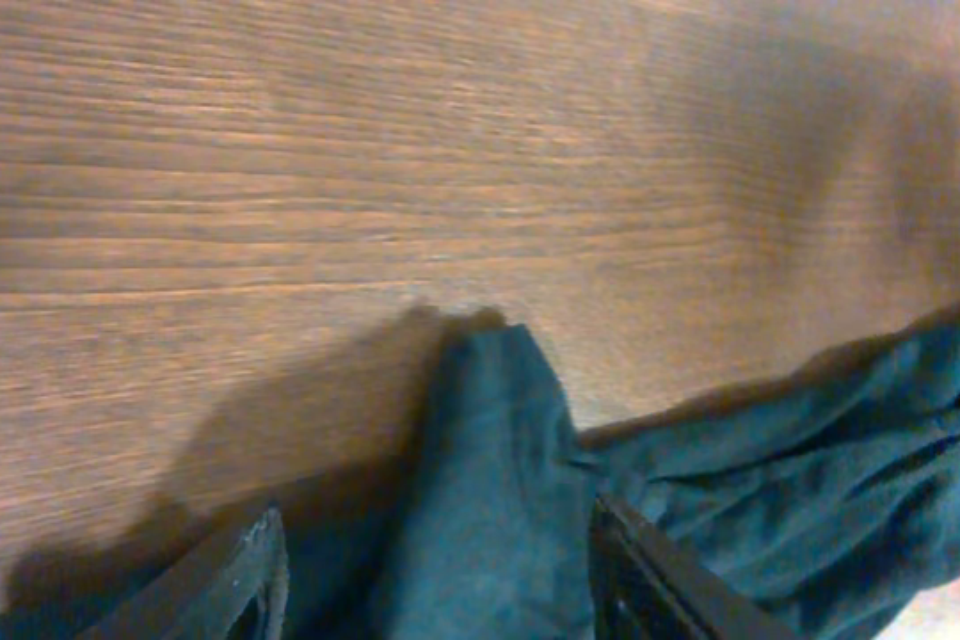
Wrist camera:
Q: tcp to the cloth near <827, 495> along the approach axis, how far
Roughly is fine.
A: Approximately 14 cm
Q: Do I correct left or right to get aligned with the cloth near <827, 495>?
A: Right
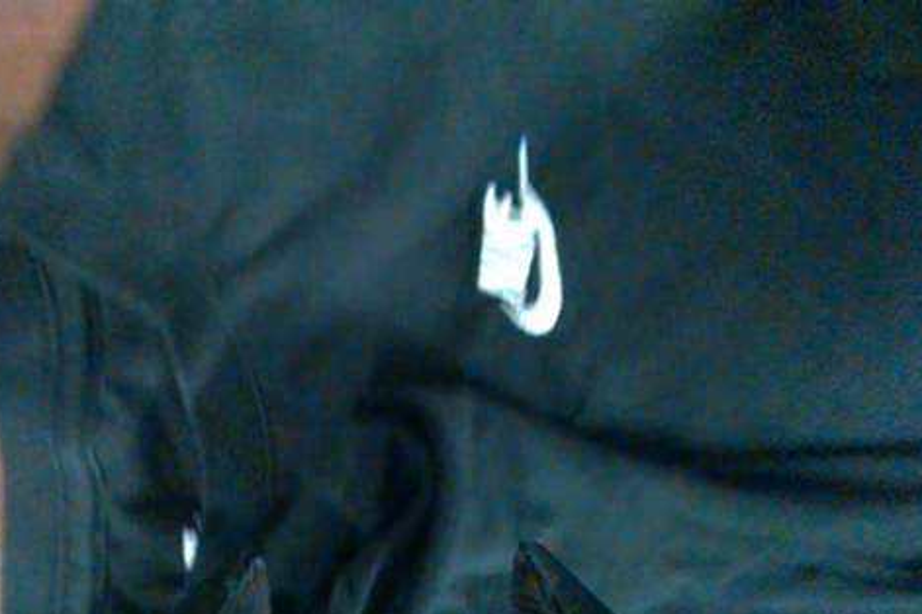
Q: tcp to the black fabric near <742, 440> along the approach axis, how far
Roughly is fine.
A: Approximately 8 cm
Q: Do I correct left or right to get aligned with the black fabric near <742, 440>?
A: Right
